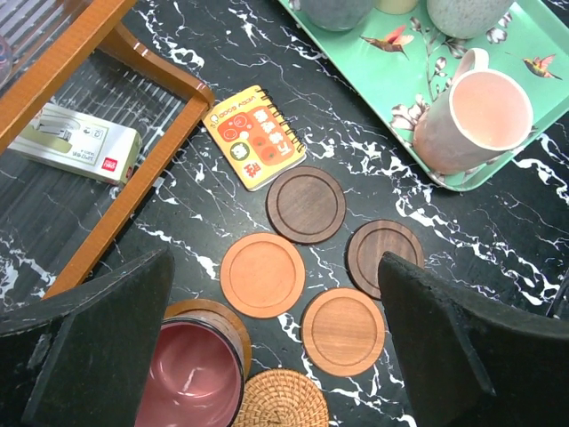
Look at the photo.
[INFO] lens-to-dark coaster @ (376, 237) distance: 389 millimeters
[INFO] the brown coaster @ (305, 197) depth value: 390 millimeters
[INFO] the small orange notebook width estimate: 79 millimeters
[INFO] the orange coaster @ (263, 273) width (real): 88 millimeters
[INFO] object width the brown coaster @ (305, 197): 88 millimeters
